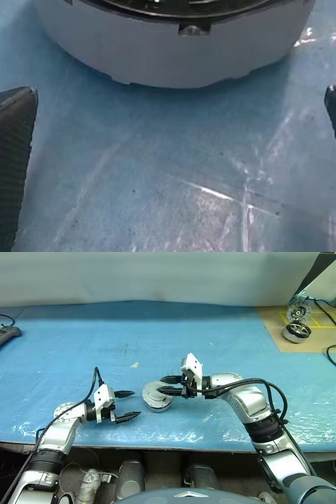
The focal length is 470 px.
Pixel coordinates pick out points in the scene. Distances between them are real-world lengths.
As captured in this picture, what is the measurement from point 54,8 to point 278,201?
0.258 ft

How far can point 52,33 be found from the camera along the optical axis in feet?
0.44

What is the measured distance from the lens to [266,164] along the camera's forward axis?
13.3 centimetres

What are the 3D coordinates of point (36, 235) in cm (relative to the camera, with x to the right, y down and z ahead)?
(-3.2, 2.6, 11.4)

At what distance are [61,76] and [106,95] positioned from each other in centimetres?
1.6

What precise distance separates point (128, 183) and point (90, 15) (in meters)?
0.04

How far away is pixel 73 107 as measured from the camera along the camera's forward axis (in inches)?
5.38

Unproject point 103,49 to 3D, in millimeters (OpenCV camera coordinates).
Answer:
(-17, -21, 124)

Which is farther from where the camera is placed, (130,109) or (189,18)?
(130,109)

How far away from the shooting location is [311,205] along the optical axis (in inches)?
5.00

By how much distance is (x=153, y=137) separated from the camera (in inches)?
5.26

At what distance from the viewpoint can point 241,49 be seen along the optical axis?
0.13m

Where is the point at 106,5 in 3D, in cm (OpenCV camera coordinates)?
(-1.5, -3.0, 11.4)

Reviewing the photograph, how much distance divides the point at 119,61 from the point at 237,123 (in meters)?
0.04

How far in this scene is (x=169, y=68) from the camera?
125mm

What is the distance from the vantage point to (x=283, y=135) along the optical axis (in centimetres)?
13.9

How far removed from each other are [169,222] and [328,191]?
0.04 m

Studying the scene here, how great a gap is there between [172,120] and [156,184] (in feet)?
0.07

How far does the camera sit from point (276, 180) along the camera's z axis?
130 millimetres

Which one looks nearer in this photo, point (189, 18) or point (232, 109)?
point (189, 18)
